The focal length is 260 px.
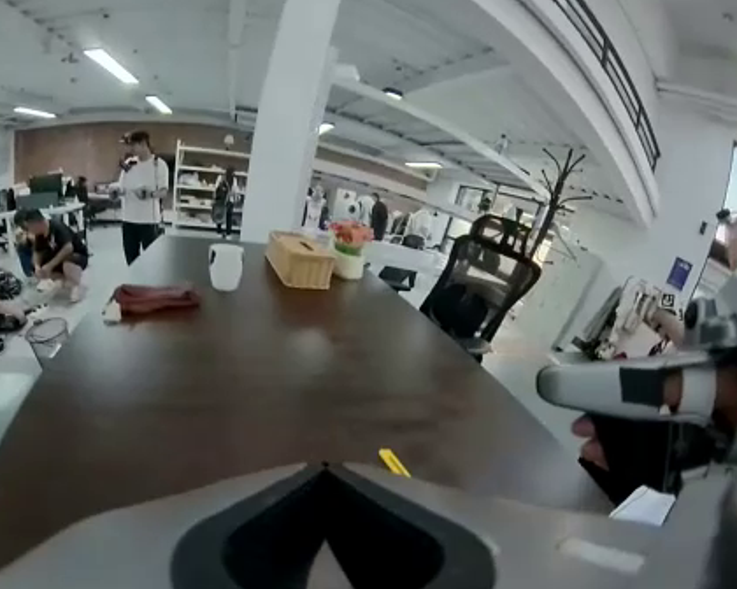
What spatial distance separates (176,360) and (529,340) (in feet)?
15.079

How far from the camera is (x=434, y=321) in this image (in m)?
1.424

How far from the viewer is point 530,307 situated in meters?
4.464

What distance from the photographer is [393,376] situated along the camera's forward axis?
0.428 meters

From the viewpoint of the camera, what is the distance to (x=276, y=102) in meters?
0.919

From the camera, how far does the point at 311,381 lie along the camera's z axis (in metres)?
0.351

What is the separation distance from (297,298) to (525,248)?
1038 mm

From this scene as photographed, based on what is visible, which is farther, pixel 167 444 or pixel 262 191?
pixel 262 191

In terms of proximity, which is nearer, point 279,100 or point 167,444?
point 167,444

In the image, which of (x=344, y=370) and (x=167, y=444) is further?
(x=344, y=370)

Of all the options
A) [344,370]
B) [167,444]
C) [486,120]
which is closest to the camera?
[167,444]

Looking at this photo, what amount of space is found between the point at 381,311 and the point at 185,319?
17.80 inches

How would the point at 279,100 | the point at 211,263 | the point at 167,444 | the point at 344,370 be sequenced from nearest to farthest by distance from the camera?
the point at 167,444 → the point at 344,370 → the point at 211,263 → the point at 279,100

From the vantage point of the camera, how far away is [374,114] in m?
1.457

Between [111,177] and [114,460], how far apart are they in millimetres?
6255

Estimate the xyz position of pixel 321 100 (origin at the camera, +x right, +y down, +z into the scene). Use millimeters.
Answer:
(-172, -850, 1038)

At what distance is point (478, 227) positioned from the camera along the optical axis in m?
1.327

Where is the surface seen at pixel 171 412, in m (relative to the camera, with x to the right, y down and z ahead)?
(-0.216, 0.126, 0.222)

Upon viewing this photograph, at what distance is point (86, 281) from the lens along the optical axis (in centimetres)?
201.4

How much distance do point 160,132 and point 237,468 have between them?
6.134 metres

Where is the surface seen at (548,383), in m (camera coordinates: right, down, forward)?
(0.114, 0.051, 0.148)

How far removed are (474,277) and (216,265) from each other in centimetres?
115.7

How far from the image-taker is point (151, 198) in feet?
6.005
